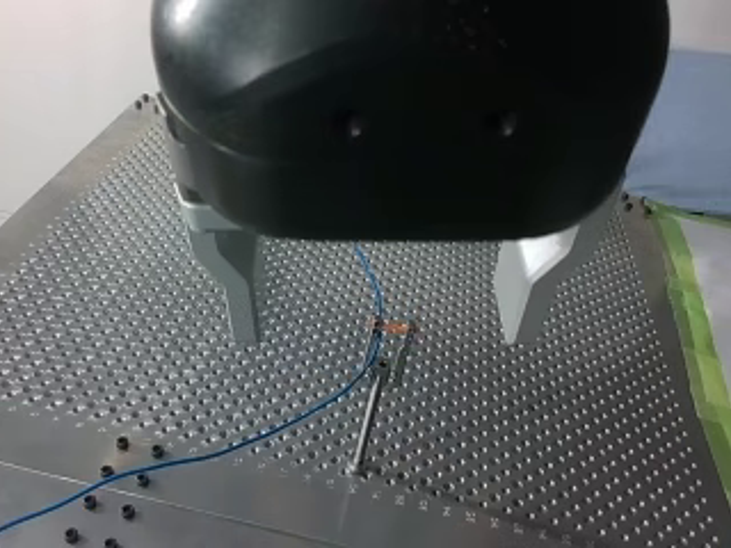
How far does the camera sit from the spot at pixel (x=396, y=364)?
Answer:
Around 55.9 centimeters.
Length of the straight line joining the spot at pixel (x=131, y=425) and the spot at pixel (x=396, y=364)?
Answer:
Around 23.7 centimeters.
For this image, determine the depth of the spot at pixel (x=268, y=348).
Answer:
Around 69.6 centimeters.
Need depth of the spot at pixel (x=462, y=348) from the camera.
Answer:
Around 74.7 centimeters.
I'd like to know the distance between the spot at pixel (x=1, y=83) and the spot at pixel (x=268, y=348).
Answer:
Around 137.6 centimeters.
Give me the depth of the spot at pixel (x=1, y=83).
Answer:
Around 168.1 centimeters.
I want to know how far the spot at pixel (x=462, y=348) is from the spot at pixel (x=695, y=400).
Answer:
Around 24.7 centimeters.
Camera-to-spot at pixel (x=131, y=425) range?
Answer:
Around 58.9 centimeters.
